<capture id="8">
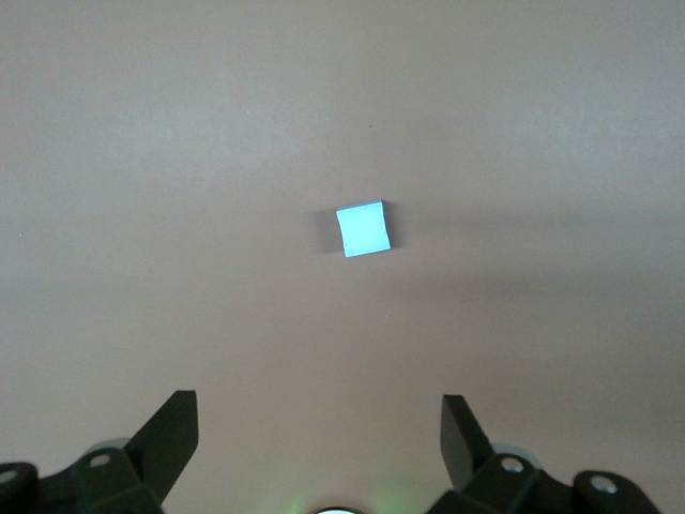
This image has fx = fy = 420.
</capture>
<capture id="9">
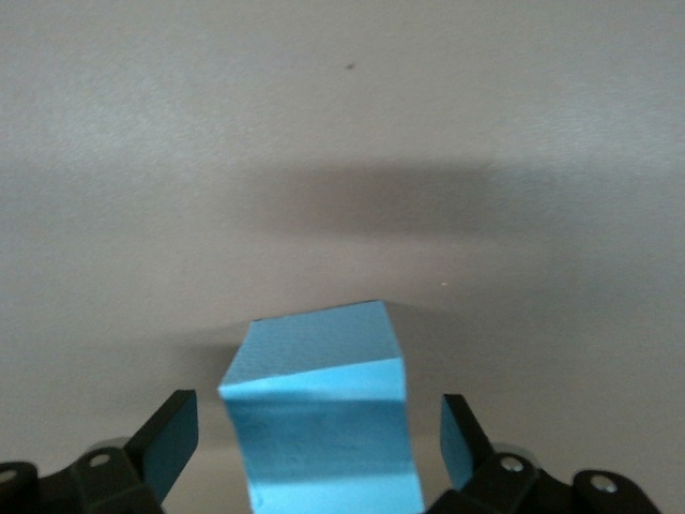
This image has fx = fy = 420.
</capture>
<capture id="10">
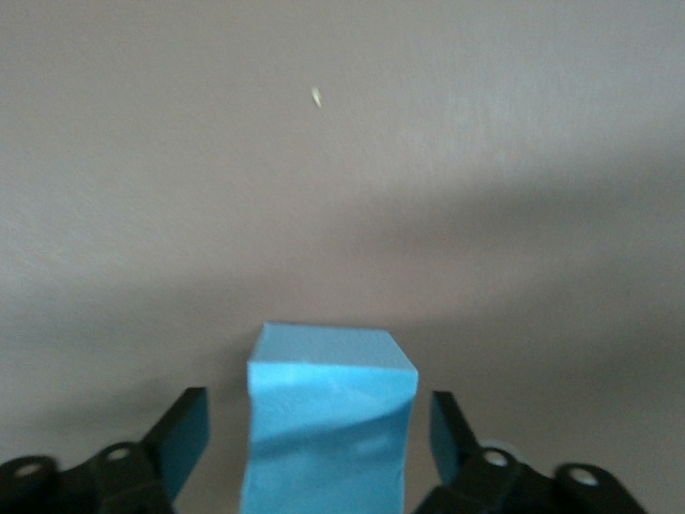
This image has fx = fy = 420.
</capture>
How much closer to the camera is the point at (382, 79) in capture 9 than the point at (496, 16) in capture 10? 1.1 in
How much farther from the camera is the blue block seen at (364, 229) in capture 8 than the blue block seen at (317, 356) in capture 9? 15.9 in
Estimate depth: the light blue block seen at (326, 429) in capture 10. 5.7 in
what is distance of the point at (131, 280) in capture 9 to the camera 6.9 in
